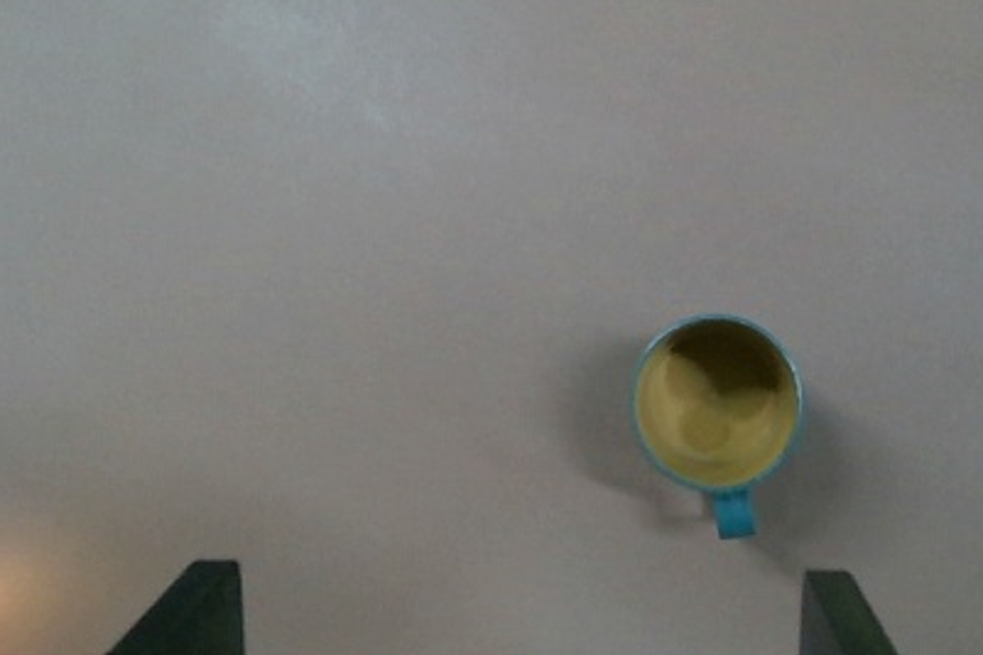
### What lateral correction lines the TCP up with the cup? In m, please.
0.076 m to the right, roughly.

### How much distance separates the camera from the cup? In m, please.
Around 0.483 m.

